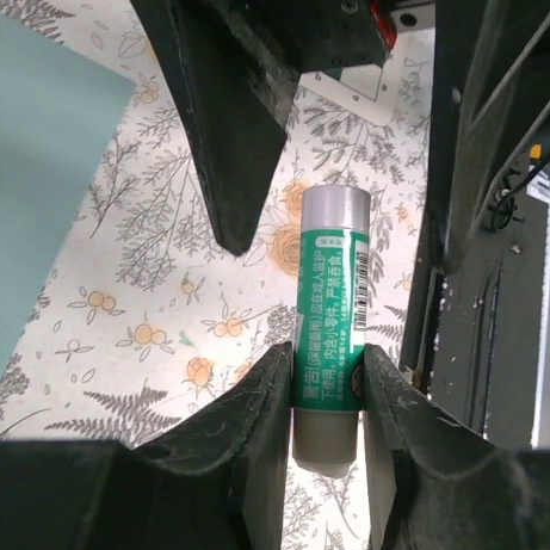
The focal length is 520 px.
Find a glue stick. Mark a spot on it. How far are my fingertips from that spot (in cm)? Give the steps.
Where the fingertips would meet: at (326, 356), depth: about 14.9 cm
Glue stick: at (337, 203), depth: about 13.8 cm
Ahead = object depth - fingertip depth = 13.8 - 14.9 = -1.1 cm
Right of the fingertips: about 0.3 cm
Down from the fingertips: about -4.2 cm
Straight-line distance = sqrt(ahead^2 + right^2 + down^2) = sqrt((-1.1)^2 + 0.3^2 + (-4.2)^2) = 4.4 cm
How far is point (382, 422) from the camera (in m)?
0.089
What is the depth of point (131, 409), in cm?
32.3
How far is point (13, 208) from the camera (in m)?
0.313
